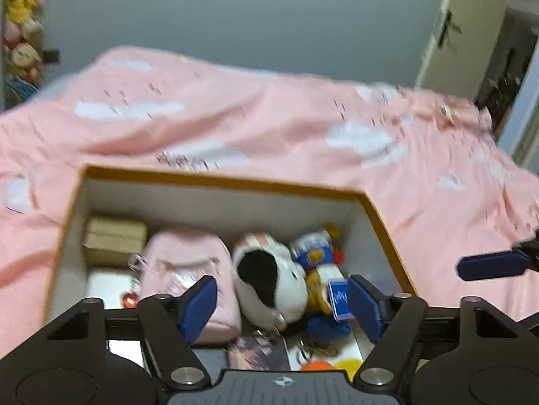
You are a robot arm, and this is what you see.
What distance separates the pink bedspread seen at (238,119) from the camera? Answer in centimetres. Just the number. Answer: 56.0
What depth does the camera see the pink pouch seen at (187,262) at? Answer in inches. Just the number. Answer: 11.1
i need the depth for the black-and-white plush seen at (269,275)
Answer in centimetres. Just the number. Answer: 27.6
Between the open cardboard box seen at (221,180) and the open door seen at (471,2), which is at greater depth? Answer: open door
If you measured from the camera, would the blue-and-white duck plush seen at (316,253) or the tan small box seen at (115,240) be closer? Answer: tan small box
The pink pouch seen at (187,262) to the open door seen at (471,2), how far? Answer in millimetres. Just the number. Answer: 2299
